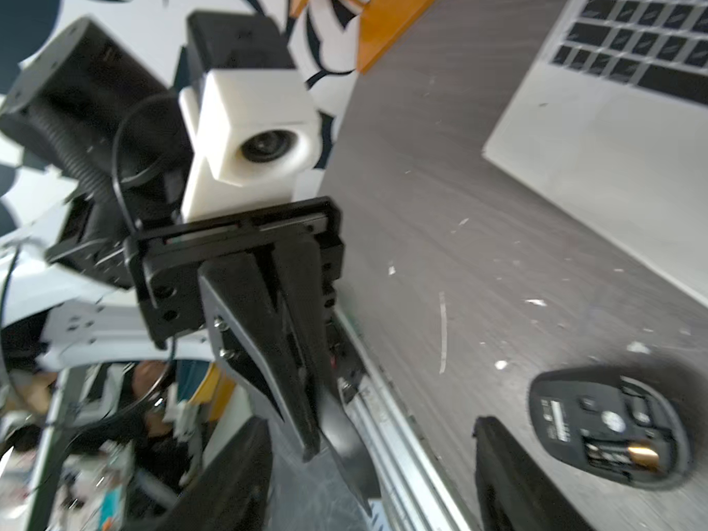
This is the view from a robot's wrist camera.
Side offset from my fingertips to the wireless mouse receiver, in inches?

Right by 5.4 inches.

Checking alignment with the silver laptop: does the arm go left or right?

Right.

Which vertical adjustment, up or down in the camera picture, aims the jaws straight at the silver laptop?

Up.

What's the distance from my viewpoint to the wireless mouse receiver, in inches?

8.2 inches.

